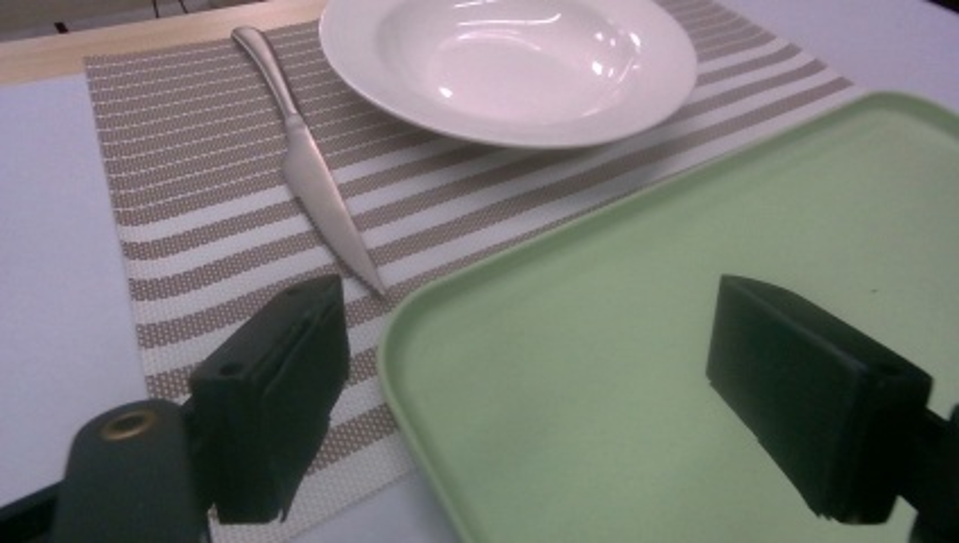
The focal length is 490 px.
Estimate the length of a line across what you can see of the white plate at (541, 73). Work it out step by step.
Physical size ≈ 18.7 cm
Edges: (338, 73), (695, 73)
Apparent size = 695 − 338 = 357 px
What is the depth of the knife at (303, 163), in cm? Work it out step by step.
Physical size ≈ 1.9 cm
Edges: (283, 173), (319, 156)
Apparent size = √((319 − 283)² + (173 − 156)²) = 40 px
Depth = focal length × physical size / apparent size = 490 × 1.9 / 40 = 23.3 cm
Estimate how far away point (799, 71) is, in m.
0.34
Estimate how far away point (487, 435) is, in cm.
16.8
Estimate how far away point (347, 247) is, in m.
0.21
